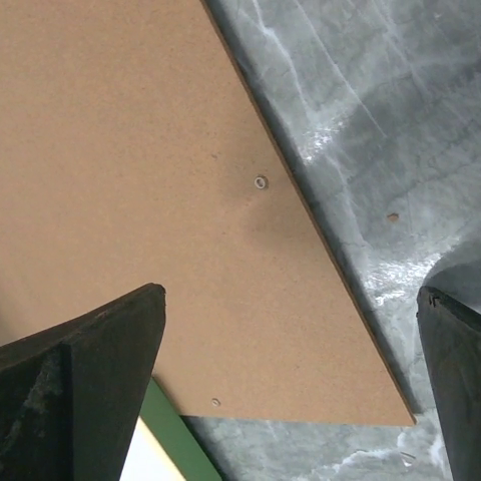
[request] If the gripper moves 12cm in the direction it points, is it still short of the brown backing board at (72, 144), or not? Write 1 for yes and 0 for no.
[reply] 0
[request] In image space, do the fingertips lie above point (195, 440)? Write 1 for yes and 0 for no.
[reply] 1
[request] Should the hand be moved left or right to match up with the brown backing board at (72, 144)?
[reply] left
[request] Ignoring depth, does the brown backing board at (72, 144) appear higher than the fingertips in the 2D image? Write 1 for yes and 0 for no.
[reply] 1
